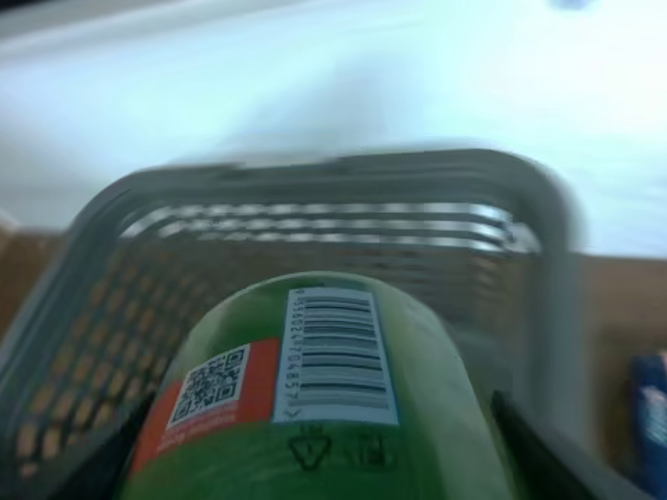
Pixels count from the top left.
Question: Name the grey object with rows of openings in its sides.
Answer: A plastic basket

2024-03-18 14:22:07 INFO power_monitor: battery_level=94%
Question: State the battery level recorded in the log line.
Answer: The battery level is 94%.

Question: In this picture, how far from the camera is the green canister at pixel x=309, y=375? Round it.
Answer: 0.07 m

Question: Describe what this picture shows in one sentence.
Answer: A green container with a barcode and a QR code on its label is held in front of a grey plastic basket with slotted sides, with a pale surface behind.

